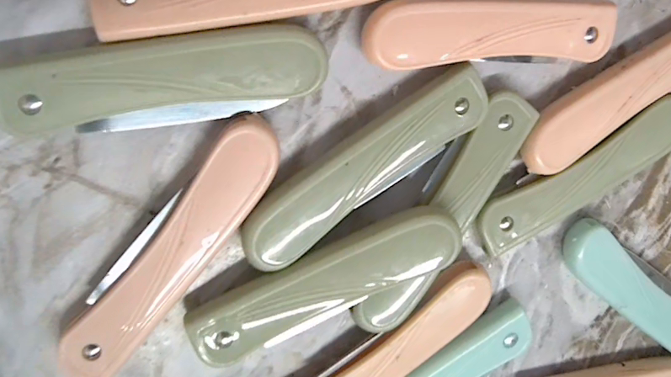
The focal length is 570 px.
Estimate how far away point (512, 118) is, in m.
0.207
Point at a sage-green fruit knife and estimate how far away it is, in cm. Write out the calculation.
Position in the image: (189, 78)
Edge pixels: (150, 38), (161, 125)
Size in the image = √((161 - 150)² + (125 - 38)²) = 88 px
True size ≈ 2.5 cm
Distance from the camera = focal length × true size / size in the image = 570 × 2.5 / 88 = 16.2 cm
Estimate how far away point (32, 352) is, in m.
0.184
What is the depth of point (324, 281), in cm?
19.3
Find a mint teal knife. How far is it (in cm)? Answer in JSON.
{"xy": [497, 337], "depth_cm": 22.7}
